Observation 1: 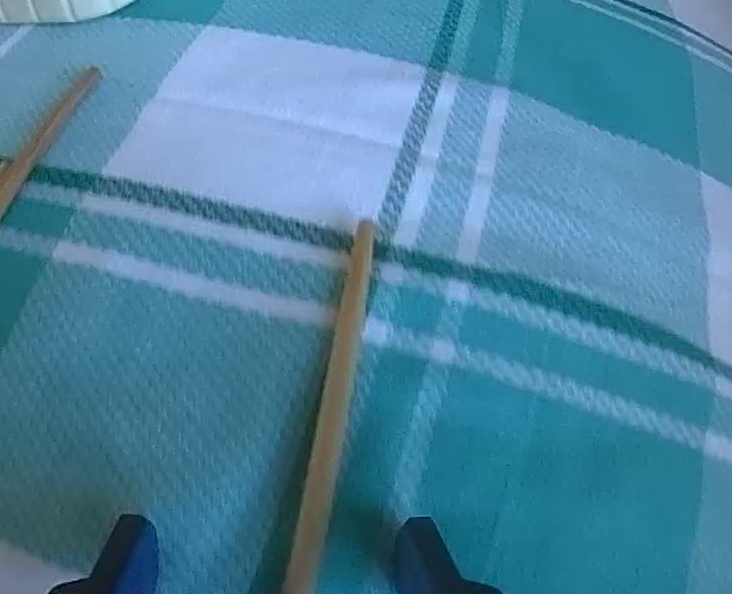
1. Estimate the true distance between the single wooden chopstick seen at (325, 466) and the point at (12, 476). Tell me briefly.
About 2.8 in, straight-line.
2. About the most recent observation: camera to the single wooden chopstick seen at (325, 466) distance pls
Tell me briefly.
4.9 in from the camera.
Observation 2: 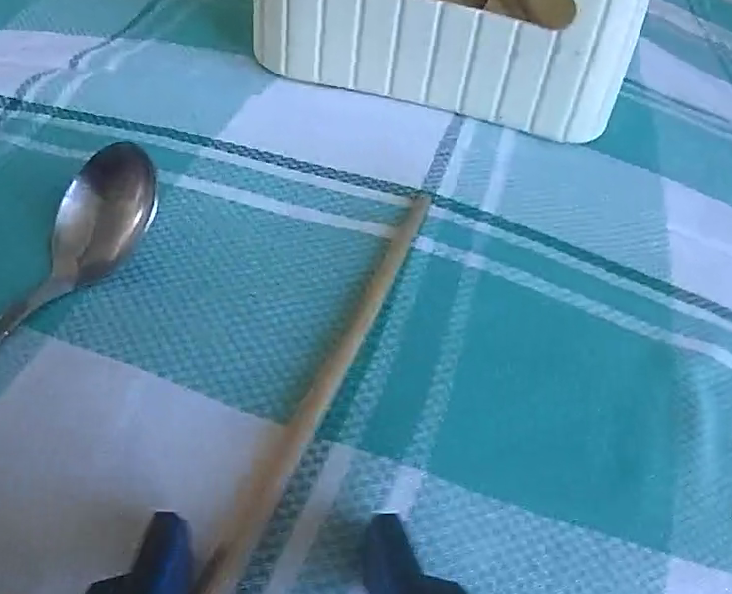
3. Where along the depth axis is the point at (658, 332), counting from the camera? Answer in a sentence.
I'd say 7.0 in.
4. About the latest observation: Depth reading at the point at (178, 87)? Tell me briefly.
About 9.3 in.
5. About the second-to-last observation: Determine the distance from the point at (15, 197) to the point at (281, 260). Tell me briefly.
Roughly 3.1 in in a straight line.
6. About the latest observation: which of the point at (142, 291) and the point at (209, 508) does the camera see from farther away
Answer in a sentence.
The point at (142, 291) is farther.
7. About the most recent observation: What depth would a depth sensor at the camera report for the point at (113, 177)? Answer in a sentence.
I'd estimate 6.4 in.
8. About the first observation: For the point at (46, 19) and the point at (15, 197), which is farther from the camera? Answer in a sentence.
The point at (46, 19) is deeper.
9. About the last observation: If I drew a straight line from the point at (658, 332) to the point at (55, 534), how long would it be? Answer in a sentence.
It's about 7.0 in.
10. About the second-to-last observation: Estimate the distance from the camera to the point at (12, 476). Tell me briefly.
Around 4.5 in.
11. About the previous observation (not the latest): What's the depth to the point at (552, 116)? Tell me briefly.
Maybe 7.3 in.
